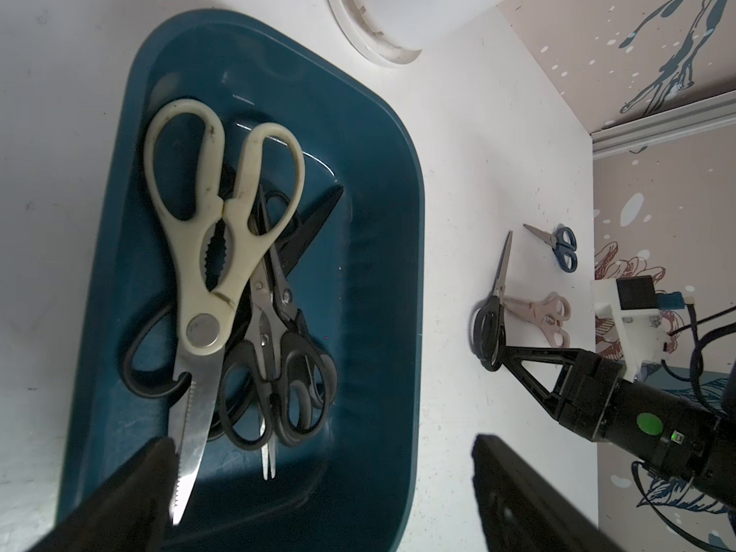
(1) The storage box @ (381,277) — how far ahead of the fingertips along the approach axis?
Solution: 131 mm
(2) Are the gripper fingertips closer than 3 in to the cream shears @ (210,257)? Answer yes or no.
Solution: no
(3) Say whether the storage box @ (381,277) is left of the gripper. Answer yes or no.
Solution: no
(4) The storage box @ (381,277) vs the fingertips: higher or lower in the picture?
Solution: higher
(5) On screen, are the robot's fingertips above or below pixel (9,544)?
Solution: above
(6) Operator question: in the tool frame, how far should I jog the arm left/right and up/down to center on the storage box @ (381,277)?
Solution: right by 36 mm and down by 22 mm
